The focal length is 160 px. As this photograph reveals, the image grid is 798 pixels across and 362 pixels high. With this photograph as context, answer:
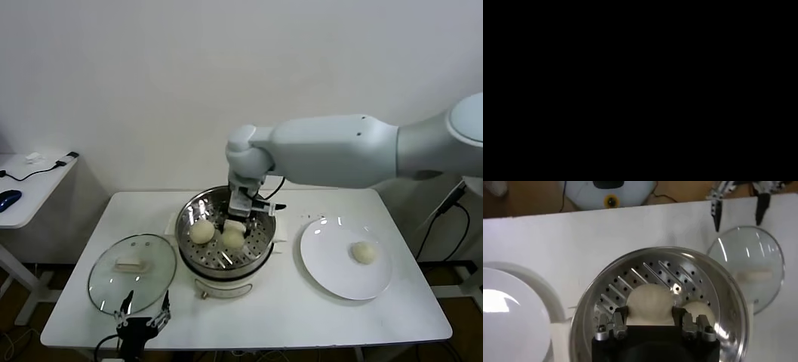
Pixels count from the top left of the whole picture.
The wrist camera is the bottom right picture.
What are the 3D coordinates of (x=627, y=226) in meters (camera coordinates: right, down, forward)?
(-0.039, -0.124, 0.442)

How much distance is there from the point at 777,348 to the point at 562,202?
4.327ft

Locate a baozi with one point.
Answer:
(651,304)

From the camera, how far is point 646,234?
1.482 feet

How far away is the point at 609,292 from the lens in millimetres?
301

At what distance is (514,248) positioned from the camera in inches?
15.76

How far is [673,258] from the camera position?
30.3cm

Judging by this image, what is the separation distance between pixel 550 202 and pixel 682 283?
1090 mm

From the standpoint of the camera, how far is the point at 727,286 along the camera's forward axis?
0.930 feet

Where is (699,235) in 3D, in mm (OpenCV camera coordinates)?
(169, -109, 475)

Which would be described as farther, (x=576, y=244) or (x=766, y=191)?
(x=576, y=244)

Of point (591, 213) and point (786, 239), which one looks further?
point (786, 239)

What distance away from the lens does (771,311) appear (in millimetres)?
534

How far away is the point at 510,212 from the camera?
1.007 meters

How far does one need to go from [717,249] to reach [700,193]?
0.882 m

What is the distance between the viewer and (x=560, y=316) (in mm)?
433

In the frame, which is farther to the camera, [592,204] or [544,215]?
[592,204]

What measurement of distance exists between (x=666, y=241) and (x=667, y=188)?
2.807 ft
